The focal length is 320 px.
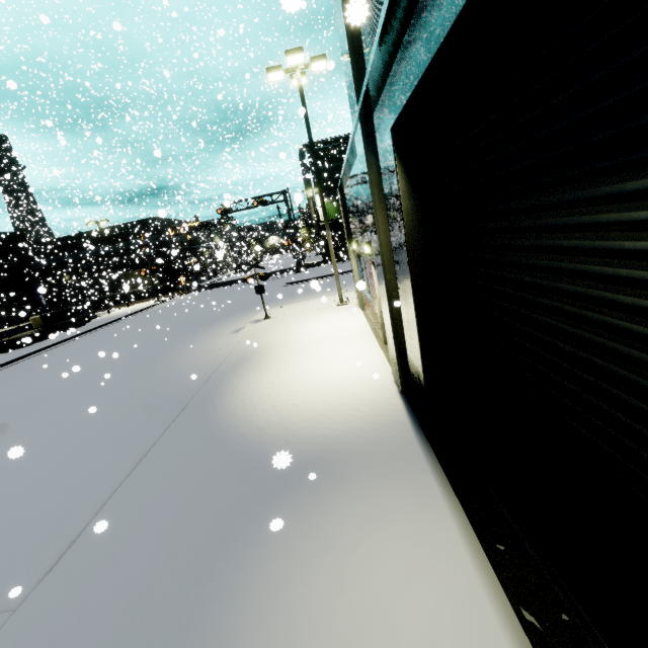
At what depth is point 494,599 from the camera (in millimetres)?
2738

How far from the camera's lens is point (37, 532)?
16.6 ft

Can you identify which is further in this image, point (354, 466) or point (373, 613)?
point (354, 466)

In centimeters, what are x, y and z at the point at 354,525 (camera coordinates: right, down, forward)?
(35, 231, 370)

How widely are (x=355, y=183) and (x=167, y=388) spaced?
8.26m

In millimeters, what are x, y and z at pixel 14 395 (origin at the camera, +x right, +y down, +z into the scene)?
(-12232, 2823, 12812)

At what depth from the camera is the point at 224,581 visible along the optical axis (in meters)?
3.37

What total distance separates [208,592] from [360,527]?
5.57 feet

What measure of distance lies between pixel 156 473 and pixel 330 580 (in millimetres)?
3685

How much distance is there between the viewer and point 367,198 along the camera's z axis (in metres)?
5.92

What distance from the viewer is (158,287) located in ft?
145

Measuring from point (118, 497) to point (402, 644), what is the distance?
14.9 ft

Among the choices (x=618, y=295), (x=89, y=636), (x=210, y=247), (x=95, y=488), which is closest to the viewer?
(x=618, y=295)

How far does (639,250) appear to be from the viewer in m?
1.52

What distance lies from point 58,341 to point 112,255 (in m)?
30.5

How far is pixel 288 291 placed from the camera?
25969 millimetres

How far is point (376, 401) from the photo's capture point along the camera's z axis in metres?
6.25

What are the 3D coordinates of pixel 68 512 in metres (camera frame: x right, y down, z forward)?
(-4.22, 3.12, 5.35)

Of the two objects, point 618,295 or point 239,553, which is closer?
point 618,295

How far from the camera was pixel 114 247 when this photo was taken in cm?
4778

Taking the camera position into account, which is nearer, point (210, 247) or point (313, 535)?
point (313, 535)

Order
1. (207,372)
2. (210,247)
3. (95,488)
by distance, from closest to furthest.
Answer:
1. (95,488)
2. (207,372)
3. (210,247)

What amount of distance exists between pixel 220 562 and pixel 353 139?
683 centimetres
